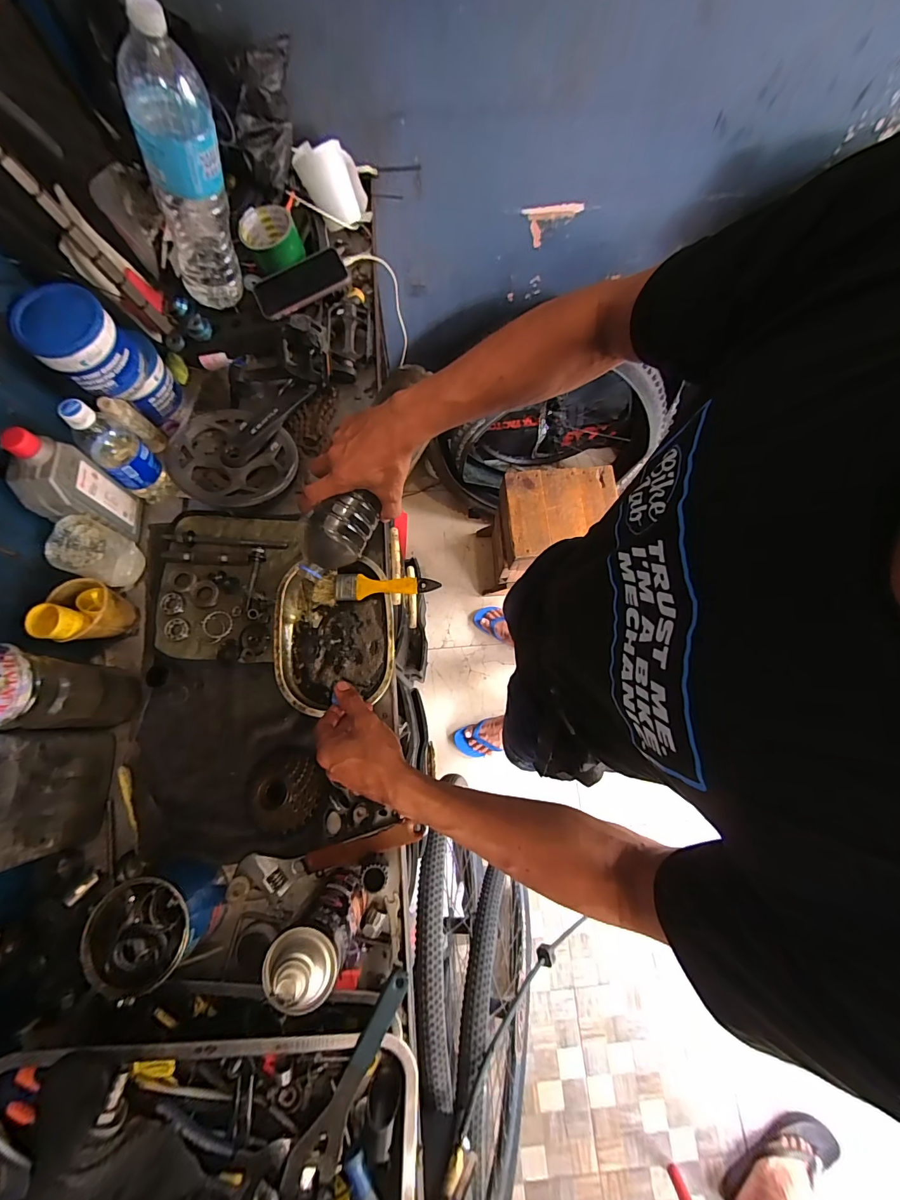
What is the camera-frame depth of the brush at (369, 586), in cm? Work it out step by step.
Edges: (304, 579), (441, 583)
Actual size across the line of sight ≈ 18.8 cm
Apparent size = √((441 − 304)² + (583 − 579)²) = 137 px
Focal length ≈ 420 px
Distance from the camera = focal length × actual size ÷ apparent size = 420 × 18.8 ÷ 137 = 57.6 cm
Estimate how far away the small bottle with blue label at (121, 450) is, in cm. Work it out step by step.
Edges: (59, 403), (167, 494)
Actual size across the line of sight ≈ 19.7 cm
Apparent size = √((167 − 59)² + (494 − 403)²) = 141 px
Distance from the camera = focal length × actual size ÷ apparent size = 420 × 19.7 ÷ 141 = 58.7 cm
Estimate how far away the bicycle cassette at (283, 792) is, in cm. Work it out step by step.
Edges: (288, 748), (288, 835)
Actual size across the line of sight ≈ 10.8 cm
Apparent size = 835 − 748 = 87 px
Distance from the camera = focal length × actual size ÷ apparent size = 420 × 10.8 ÷ 87 = 52.1 cm
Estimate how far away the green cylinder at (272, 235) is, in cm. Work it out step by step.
Edges: (251, 207), (279, 272)
Actual size across the line of sight ≈ 11.5 cm
Apparent size = √((279 − 251)² + (272 − 207)²) = 71 px
Distance from the camera = focal length × actual size ÷ apparent size = 420 × 11.5 ÷ 71 = 68.0 cm
